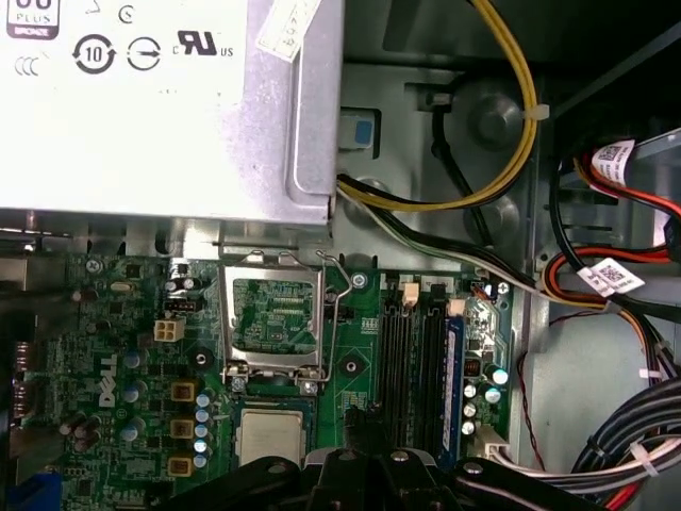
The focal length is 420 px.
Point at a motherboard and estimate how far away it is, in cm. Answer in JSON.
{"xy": [195, 369], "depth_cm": 21.0}
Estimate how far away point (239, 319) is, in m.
0.211
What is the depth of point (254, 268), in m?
0.183
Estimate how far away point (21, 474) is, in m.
0.180
